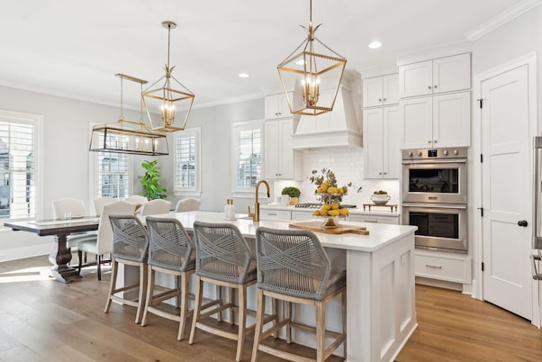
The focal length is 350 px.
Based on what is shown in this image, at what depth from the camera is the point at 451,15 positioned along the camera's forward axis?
3431 millimetres

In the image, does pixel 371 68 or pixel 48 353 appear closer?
pixel 48 353

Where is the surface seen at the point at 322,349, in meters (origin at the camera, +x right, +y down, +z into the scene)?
(0.32, 1.04, 2.14)

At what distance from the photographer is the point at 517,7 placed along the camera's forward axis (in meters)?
3.24

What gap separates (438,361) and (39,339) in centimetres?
312

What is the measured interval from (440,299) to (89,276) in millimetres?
4431

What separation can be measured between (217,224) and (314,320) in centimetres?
107

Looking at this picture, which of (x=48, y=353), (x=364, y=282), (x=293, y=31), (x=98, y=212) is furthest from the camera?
(x=98, y=212)

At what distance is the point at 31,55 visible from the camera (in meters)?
4.44

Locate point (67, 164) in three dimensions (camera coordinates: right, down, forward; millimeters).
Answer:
(-3709, -302, 6359)

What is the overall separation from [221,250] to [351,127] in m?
3.18

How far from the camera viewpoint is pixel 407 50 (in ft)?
14.2

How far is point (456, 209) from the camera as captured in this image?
4083mm

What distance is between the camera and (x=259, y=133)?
6392 millimetres

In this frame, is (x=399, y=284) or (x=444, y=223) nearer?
(x=399, y=284)

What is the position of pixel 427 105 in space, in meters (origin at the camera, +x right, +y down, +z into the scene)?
(1.93, -0.93, 4.30)

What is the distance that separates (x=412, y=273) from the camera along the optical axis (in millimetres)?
2934

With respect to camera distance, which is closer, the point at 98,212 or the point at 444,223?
the point at 444,223

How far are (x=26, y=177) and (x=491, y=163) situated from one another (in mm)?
6820

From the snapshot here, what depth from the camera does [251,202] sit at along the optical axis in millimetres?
6471

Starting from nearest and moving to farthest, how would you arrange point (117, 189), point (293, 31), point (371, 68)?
point (293, 31) → point (371, 68) → point (117, 189)

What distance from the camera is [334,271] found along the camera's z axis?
2.63 meters

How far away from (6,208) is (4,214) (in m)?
0.10
